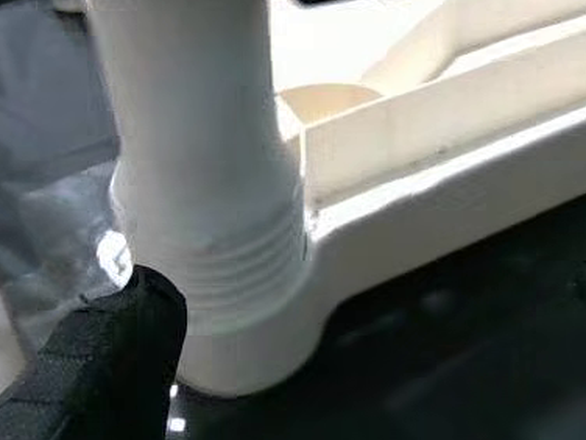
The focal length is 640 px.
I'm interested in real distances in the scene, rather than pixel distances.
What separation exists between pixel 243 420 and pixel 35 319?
88 mm

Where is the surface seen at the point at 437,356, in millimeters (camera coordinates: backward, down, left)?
(-203, 44, -47)

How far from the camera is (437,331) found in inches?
8.26

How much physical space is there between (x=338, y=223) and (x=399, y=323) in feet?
0.15

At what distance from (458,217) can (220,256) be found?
0.09 meters

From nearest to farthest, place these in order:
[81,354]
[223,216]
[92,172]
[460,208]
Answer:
[81,354] < [223,216] < [460,208] < [92,172]

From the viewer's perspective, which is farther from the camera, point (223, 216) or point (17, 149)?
point (17, 149)

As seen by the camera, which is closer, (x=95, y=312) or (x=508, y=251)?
(x=95, y=312)

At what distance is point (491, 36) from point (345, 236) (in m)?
0.21

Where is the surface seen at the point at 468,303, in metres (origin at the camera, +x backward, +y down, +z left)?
(-0.216, 0.029, -0.061)

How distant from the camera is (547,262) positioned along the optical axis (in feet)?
0.74

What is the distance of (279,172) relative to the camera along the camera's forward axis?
0.17 m

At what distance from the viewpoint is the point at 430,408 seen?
0.19 m

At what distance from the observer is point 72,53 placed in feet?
1.30

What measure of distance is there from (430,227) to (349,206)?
3.3 centimetres

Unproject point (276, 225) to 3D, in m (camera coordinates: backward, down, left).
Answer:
(-0.173, 0.001, 0.004)

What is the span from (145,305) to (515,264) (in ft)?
0.56

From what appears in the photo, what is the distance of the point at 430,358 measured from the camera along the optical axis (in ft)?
0.66

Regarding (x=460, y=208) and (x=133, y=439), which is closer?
(x=133, y=439)

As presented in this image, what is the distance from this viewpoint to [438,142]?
22.3cm

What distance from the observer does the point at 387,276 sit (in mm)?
218

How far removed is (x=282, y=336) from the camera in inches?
7.58

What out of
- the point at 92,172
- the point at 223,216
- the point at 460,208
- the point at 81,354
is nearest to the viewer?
the point at 81,354
